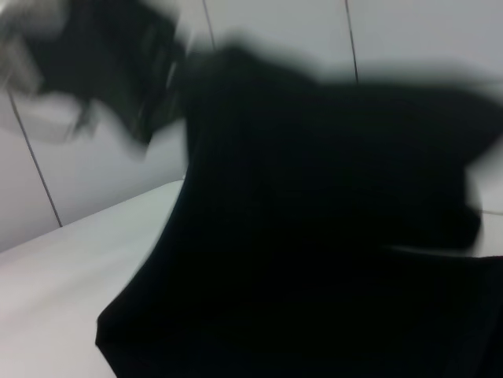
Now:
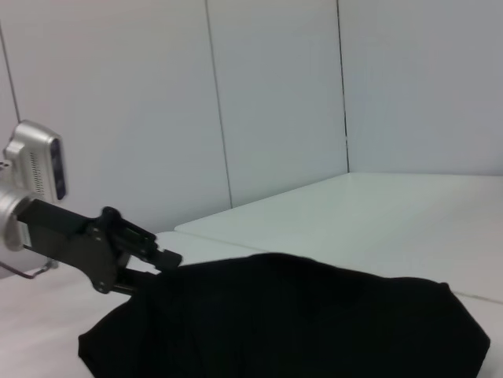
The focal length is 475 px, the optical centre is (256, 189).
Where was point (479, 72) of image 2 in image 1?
out of view
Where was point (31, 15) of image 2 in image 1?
out of view
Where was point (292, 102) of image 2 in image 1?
[292, 28]
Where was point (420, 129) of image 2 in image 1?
[433, 40]
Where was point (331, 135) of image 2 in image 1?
[337, 59]
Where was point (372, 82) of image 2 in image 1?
out of view
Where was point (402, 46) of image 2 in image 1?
out of view
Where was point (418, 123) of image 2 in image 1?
[430, 34]
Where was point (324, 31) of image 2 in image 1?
out of view
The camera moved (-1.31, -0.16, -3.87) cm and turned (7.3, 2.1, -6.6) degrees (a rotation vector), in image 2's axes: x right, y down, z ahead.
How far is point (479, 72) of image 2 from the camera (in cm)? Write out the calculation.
In image 1: out of view, so can't triangulate
Estimated depth ≈ 101.6 cm
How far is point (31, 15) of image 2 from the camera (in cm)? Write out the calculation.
In image 1: out of view, so can't triangulate
Estimated depth ≈ 79.2 cm
